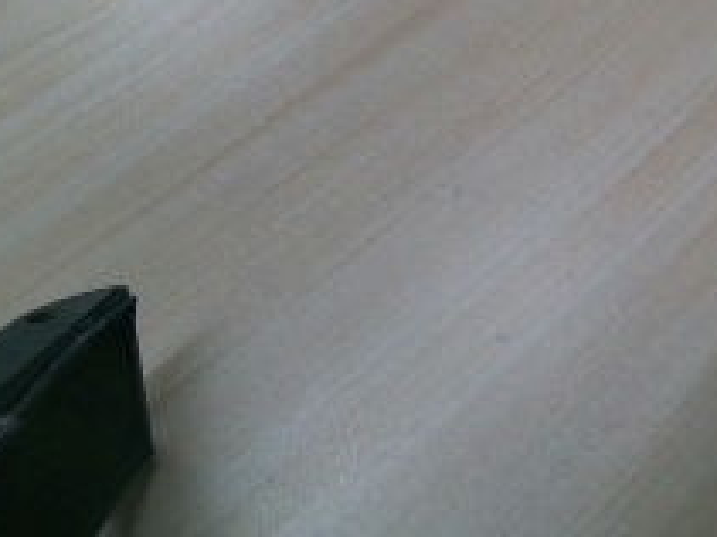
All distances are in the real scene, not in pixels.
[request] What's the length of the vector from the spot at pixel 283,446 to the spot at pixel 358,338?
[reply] 1.8 cm
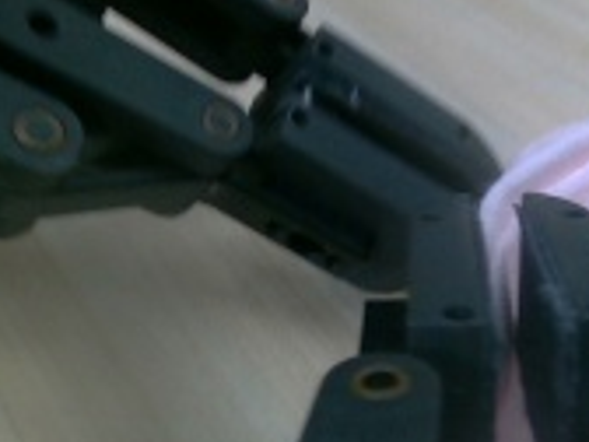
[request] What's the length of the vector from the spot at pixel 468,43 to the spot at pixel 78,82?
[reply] 9.6 cm
